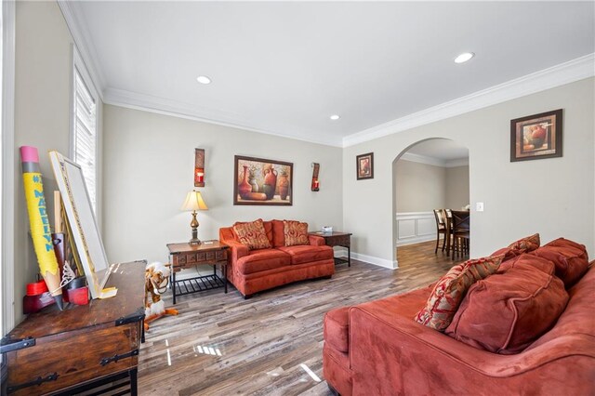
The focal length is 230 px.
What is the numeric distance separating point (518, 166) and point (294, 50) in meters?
2.98

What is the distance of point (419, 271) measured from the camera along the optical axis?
4098mm

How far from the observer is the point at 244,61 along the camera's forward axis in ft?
7.89

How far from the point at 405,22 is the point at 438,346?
2.27 m

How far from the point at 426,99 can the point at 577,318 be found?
321 centimetres

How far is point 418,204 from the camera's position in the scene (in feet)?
23.6

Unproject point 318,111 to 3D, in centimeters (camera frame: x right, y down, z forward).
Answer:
(33, -138, 370)

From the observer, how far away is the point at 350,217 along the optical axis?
199 inches

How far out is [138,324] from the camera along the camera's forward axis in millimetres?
1088

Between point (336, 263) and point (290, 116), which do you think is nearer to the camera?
point (290, 116)

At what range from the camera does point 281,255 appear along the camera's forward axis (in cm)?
320

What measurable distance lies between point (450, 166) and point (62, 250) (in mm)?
9435

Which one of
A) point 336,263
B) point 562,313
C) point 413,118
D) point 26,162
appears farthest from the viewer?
point 336,263

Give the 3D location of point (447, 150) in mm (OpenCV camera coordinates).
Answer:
(4103, -1308, 6359)

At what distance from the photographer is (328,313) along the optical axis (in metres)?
1.45

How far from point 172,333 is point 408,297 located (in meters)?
2.08

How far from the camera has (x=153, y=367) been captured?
5.59 ft

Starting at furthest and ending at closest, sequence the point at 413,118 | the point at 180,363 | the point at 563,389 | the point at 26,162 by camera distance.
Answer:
1. the point at 413,118
2. the point at 180,363
3. the point at 26,162
4. the point at 563,389

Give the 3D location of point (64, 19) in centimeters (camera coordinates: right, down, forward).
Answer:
(-163, -124, 162)

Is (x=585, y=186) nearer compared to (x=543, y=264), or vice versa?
(x=543, y=264)

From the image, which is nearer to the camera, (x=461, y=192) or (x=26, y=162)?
(x=26, y=162)

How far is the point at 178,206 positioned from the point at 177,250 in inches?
31.8

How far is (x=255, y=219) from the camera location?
405 centimetres
